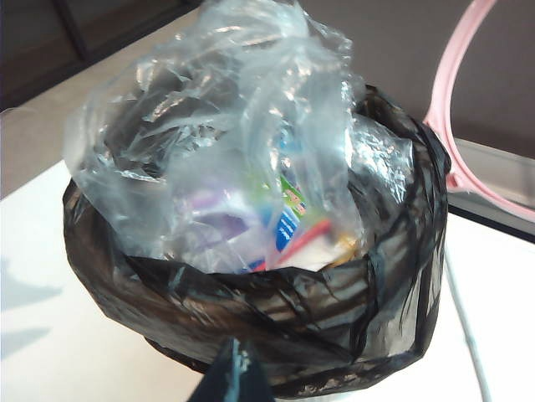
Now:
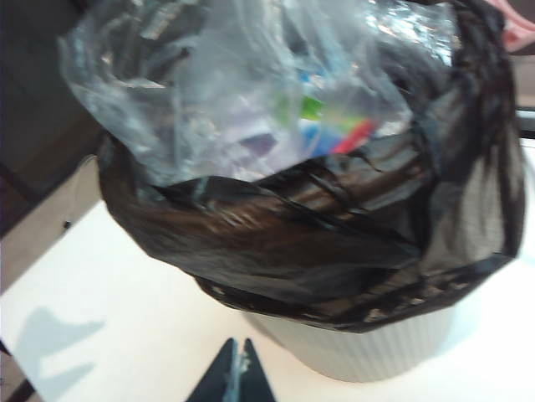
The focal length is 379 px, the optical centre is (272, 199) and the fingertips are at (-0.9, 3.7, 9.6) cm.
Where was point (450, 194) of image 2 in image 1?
[383, 317]
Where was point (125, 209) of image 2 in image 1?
[95, 276]
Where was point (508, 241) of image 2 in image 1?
[418, 343]
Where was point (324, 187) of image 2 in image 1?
[289, 303]
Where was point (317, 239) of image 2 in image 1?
[273, 344]
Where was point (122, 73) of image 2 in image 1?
[114, 142]
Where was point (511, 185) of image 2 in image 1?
[428, 299]
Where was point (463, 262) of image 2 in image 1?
[381, 354]
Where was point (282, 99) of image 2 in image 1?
[264, 212]
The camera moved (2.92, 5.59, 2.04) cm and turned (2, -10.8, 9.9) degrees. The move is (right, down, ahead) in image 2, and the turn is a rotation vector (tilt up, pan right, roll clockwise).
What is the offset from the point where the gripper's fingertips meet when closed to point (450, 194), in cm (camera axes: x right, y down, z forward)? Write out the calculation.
In image 1: (383, 317)
Lens distortion: small
Without the rotation = (383, 317) rotated by (-2, 10.8, -9.9) degrees = (490, 313)
Disparity in y = 313 - 194 = 119 px
Pixels from centre = 313 - 199 = 114 px
Depth = (focal length * move down - pixels from centre * move ahead) / disparity = (379 * 5.59 - 114 * 2.04) / 119 = (2118.61 - 232.56) / 119 = 1886.05 / 119 = 15.8 cm
Right of the camera = (x - centre x) * depth / focal length = (450 - 272) * 15.8 / 379 = 7.4 cm
Down from the camera = (y - centre y) * depth / focal length = (194 - 199) * 15.8 / 379 = -0.2 cm
From the fingertips = (right, down, depth) - fingertips = (7.4, -0.2, 15.8) - (-0.9, 3.7, 9.6) = (8.3, -3.9, 6.2) cm
Between the fingers? no
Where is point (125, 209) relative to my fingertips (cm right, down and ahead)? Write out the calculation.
In image 1: (95, 276)
Lens distortion: small
Without the rotation = (95, 276) rotated by (-2, 10.8, -9.9) degrees = (190, 306)
Disparity in y = 306 - 209 = 97 px
Pixels from centre = 306 - 199 = 107 px
Depth = (focal length * move down - pixels from centre * move ahead) / disparity = (379 * 5.59 - 107 * 2.04) / 97 = (2118.61 - 218.28) / 97 = 1900.33 / 97 = 19.6 cm
Right of the camera = (x - centre x) * depth / focal length = (125 - 272) * 19.6 / 379 = -7.6 cm
Down from the camera = (y - centre y) * depth / focal length = (209 - 199) * 19.6 / 379 = 0.5 cm
From the fingertips = (right, down, depth) - fingertips = (-7.6, 0.5, 19.6) - (-0.9, 3.7, 9.6) = (-6.7, -3.2, 10.0) cm
Between the fingers? no
